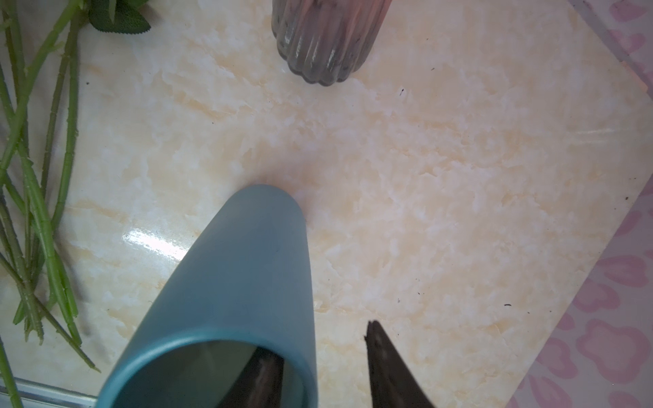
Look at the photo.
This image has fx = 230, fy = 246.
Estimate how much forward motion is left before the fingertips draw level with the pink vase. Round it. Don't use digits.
Fifteen centimetres.

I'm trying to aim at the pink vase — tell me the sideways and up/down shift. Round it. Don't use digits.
Right: zero centimetres; up: twelve centimetres.

